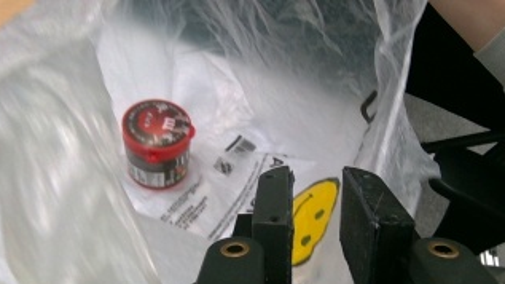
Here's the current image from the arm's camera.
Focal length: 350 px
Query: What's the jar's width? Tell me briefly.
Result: 2.3 inches, roughly.
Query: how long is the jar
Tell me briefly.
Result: Around 3.6 inches, longest side.
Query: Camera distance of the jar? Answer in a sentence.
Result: It's 12.6 inches away.
